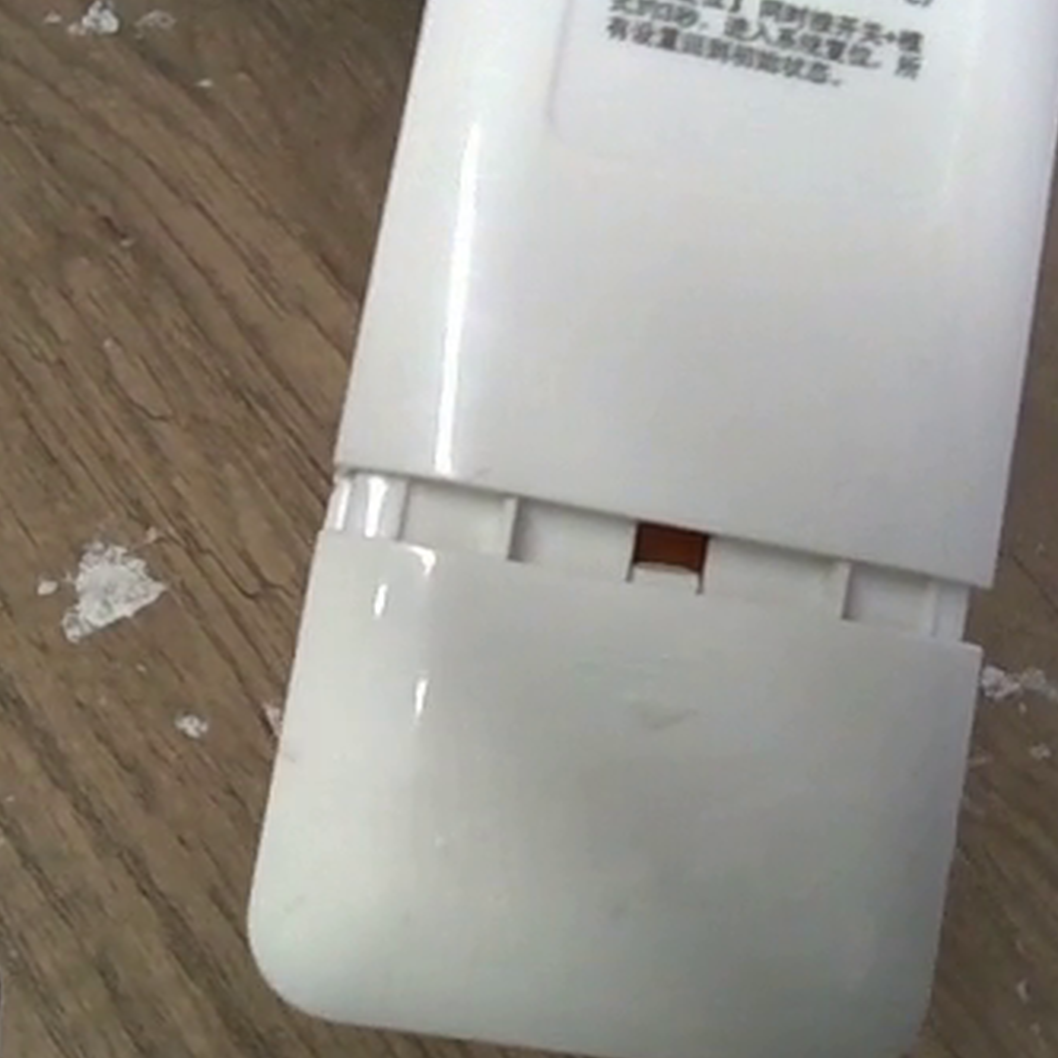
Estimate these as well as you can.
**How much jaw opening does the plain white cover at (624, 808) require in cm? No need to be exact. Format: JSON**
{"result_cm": 3}

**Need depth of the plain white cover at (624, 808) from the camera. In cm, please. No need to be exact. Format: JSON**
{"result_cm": 9}

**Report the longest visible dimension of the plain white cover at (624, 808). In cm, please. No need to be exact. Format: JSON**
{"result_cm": 5}

